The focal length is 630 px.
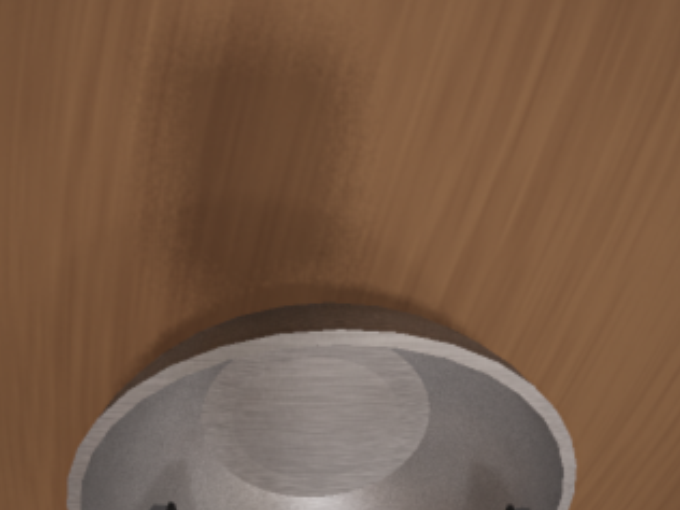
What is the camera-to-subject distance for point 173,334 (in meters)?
0.15

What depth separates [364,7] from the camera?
0.389 feet

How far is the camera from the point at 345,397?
0.526ft

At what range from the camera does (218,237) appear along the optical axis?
0.14m

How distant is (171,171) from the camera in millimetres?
131

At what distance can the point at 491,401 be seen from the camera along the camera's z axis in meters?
0.15

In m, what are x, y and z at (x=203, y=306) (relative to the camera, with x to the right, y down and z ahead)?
(-0.033, 0.012, 0.148)

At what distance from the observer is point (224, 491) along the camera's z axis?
0.554 feet

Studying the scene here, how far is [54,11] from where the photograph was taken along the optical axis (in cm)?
11.2

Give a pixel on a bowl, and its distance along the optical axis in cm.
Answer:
(323, 472), 17.4 cm

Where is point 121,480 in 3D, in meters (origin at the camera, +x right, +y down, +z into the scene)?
(-0.053, 0.054, 0.141)
